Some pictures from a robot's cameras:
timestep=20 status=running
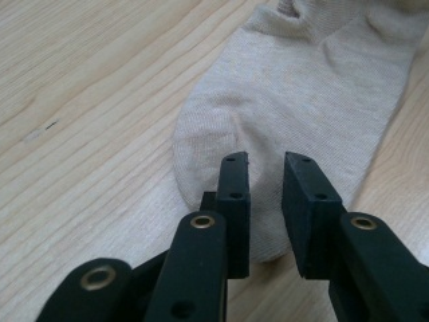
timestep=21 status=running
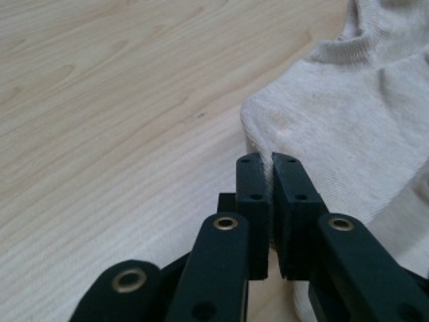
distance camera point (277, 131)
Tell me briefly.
The distance from the camera to point (277, 131) is 12.9 cm.

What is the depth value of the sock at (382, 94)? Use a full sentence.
Seen from the camera, the sock at (382, 94) lies at a depth of 14.0 cm.

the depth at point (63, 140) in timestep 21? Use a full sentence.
Point (63, 140) in timestep 21 appears at a camera distance of 20.4 cm.

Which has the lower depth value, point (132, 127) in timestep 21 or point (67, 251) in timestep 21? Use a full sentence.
Between point (132, 127) in timestep 21 and point (67, 251) in timestep 21, the one that comes first in depth is point (67, 251) in timestep 21.

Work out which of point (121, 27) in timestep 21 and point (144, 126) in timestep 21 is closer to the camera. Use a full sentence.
Of point (121, 27) in timestep 21 and point (144, 126) in timestep 21, nearest the camera position is point (144, 126) in timestep 21.

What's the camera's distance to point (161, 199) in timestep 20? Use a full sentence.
The distance between the lens and point (161, 199) in timestep 20 is 11.9 cm.

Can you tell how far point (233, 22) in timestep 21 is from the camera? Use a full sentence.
From the lens, point (233, 22) in timestep 21 is about 27.3 cm away.

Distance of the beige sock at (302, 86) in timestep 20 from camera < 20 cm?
yes

